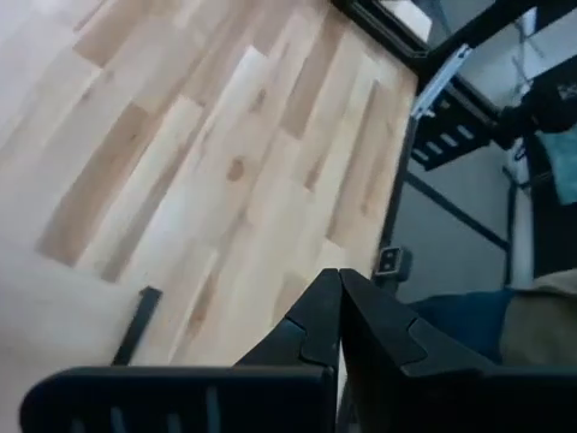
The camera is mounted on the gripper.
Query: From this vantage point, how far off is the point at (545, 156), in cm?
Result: ~246.9 centimetres
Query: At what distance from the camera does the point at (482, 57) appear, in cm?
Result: ~272.6 centimetres
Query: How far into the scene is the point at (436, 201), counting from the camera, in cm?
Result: ~207.7 centimetres
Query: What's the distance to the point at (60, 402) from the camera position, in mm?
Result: ~36 millimetres
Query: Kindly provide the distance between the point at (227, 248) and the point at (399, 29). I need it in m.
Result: ~0.577 metres
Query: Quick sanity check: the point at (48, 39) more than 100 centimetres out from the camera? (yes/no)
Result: No
